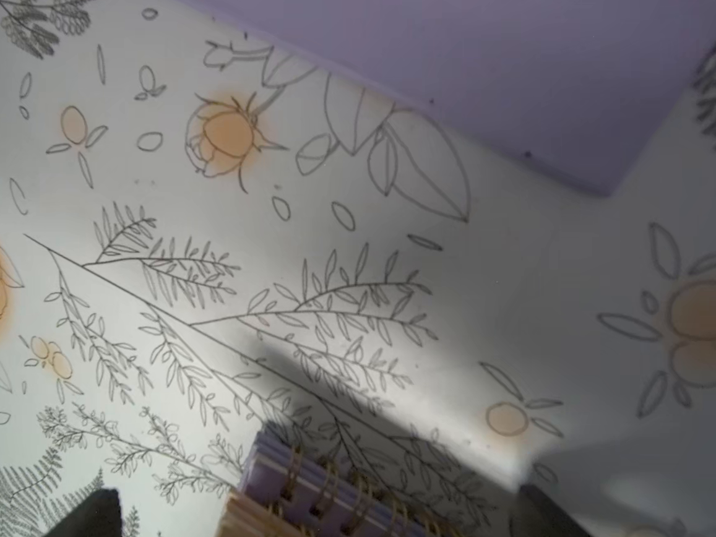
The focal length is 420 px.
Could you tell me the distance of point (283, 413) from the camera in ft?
0.381

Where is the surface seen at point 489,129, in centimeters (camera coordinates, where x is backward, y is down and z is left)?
(-8.6, -2.5, -2.5)

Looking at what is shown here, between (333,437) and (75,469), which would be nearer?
(333,437)

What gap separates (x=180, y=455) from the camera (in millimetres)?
131

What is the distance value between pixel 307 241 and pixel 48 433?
13.3 centimetres

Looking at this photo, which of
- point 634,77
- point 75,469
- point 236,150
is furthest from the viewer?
point 75,469

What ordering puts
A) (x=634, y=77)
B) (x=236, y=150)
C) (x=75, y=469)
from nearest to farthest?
(x=634, y=77) < (x=236, y=150) < (x=75, y=469)

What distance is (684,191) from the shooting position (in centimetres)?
8.2

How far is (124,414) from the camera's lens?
5.22 inches

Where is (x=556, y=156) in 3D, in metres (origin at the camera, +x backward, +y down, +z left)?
(-0.085, -0.020, -0.037)

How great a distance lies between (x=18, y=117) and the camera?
0.112 meters

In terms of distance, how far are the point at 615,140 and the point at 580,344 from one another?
0.124ft

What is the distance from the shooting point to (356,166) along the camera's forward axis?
9.4 centimetres

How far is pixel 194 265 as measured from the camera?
0.111m

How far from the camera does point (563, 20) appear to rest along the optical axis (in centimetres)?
7.9

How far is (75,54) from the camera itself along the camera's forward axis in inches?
4.05

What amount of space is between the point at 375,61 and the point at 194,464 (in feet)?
0.403

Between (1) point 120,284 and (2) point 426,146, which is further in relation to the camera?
(1) point 120,284

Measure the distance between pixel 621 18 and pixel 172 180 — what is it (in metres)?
0.099

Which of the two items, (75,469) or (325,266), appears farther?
(75,469)

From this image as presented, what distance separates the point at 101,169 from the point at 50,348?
68 mm

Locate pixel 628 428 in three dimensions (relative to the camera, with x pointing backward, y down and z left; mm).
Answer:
(-95, 32, -56)

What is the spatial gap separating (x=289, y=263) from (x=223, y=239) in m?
0.019
